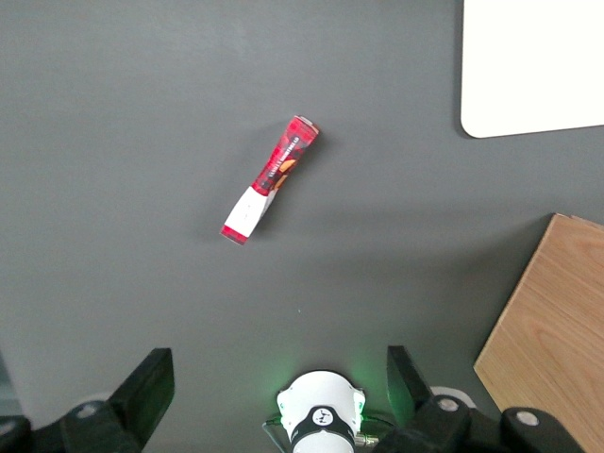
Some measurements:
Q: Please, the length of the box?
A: Approximately 23.1 cm
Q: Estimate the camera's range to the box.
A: Approximately 55.5 cm
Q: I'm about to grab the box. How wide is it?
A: Approximately 3.7 cm
